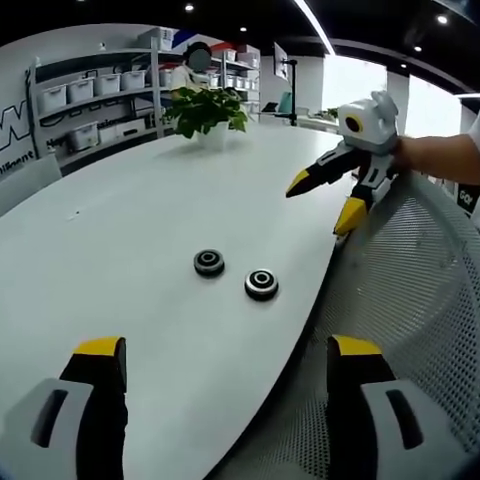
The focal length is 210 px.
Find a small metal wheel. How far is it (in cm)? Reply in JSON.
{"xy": [261, 282], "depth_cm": 26.2}
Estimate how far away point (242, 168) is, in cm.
65.4
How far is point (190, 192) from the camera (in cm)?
51.3
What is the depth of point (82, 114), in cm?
168.9
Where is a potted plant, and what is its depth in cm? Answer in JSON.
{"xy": [205, 112], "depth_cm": 74.3}
